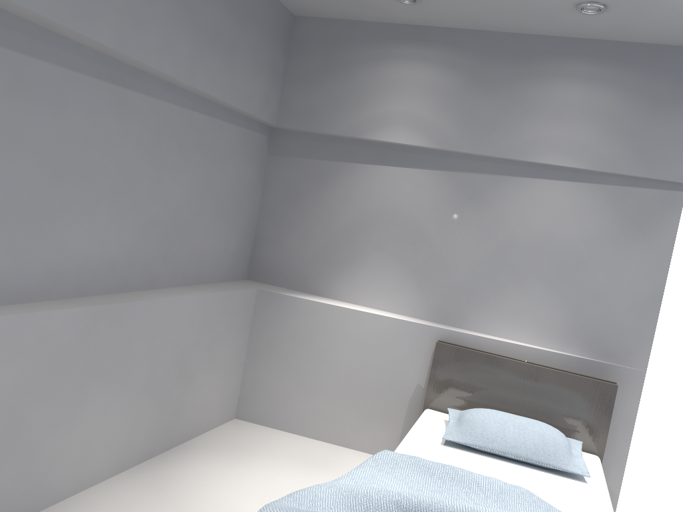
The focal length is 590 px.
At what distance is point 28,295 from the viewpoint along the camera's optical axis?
8.06 feet

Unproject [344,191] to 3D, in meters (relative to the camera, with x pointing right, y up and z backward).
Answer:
(0.02, 0.44, -4.02)

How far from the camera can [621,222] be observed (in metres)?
3.47

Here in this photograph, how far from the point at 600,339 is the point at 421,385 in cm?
110

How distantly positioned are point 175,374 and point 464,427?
159 centimetres

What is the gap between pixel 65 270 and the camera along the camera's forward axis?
8.59ft

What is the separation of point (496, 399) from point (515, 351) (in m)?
0.31

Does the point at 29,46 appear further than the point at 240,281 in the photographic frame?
No

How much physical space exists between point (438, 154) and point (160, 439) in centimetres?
239

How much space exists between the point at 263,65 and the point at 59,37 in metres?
1.54

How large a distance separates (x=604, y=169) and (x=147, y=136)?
2.55 m

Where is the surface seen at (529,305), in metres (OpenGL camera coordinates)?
(1.16, -0.30, -3.64)

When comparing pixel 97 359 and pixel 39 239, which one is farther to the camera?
pixel 97 359

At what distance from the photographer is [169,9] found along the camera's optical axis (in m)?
2.75

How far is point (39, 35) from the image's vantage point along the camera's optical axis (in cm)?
227

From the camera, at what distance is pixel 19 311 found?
2305mm

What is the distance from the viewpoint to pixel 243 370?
3.97 m

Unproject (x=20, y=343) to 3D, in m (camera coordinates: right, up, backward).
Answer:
(-1.25, -0.34, -2.30)

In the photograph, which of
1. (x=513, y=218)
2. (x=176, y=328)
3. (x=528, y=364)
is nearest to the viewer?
(x=176, y=328)

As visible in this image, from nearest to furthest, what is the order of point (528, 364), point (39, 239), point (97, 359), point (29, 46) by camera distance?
point (29, 46)
point (39, 239)
point (97, 359)
point (528, 364)

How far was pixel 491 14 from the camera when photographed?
11.0 ft

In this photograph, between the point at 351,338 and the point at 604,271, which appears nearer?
the point at 604,271

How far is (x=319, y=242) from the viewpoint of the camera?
4086 millimetres
